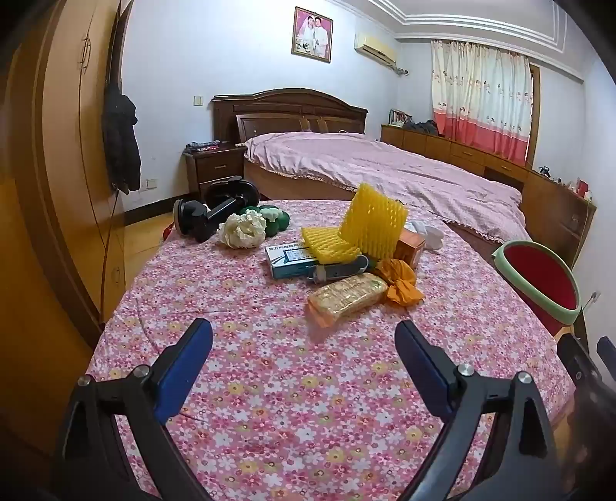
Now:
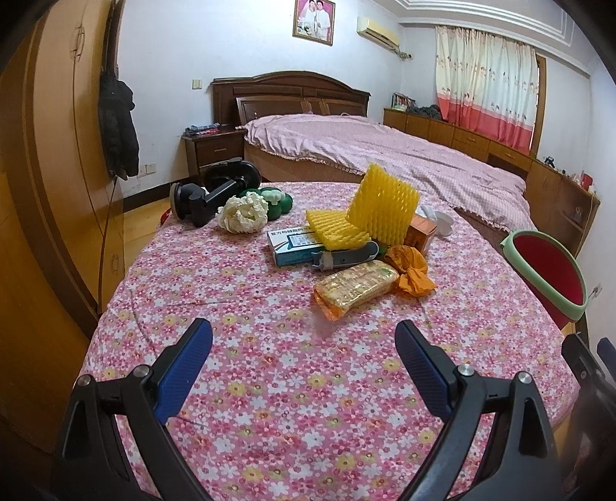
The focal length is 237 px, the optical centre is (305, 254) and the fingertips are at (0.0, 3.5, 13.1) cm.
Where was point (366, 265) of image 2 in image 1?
[357, 277]
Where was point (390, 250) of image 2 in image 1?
[380, 263]
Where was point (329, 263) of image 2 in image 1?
[322, 275]
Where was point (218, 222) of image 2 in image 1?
[219, 238]
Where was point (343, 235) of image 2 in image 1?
[335, 250]
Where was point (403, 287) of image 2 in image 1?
[392, 297]
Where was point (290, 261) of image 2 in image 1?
[286, 274]
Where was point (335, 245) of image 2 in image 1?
[327, 259]
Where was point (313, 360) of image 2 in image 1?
[306, 363]
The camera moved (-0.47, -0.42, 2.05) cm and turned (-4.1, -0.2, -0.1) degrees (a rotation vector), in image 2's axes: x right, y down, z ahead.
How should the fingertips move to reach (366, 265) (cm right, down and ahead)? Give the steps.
Same point in image 1: (357, 277)
Lens distortion: small
Corrected for the turn = (357, 277) rotated by (4.1, 0.2, 0.1) degrees = (358, 260)
Shift in x = 358 − 366 = -8 px, too small to triangulate
Depth ≈ 24.3 cm
Right of the camera ≈ 6.5 cm
Down from the camera ≈ 1.1 cm
From the fingertips = (right, down, depth) − fingertips = (6.5, 1.1, 24.3) − (0.0, 3.5, 13.1) = (6.5, -2.4, 11.2) cm
Would closing now pinch that exact spot? no
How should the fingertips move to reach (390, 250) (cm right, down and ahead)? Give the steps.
Same point in image 1: (380, 263)
Lens distortion: small
Corrected for the turn = (380, 263) rotated by (4.1, 0.2, 0.1) degrees = (381, 246)
Shift in x = 381 − 390 = -9 px, too small to triangulate
Depth ≈ 25.2 cm
Right of the camera ≈ 9.5 cm
Down from the camera ≈ -0.5 cm
From the fingertips = (right, down, depth) − fingertips = (9.5, -0.5, 25.2) − (0.0, 3.5, 13.1) = (9.5, -4.0, 12.1) cm
Would closing now pinch that exact spot? no
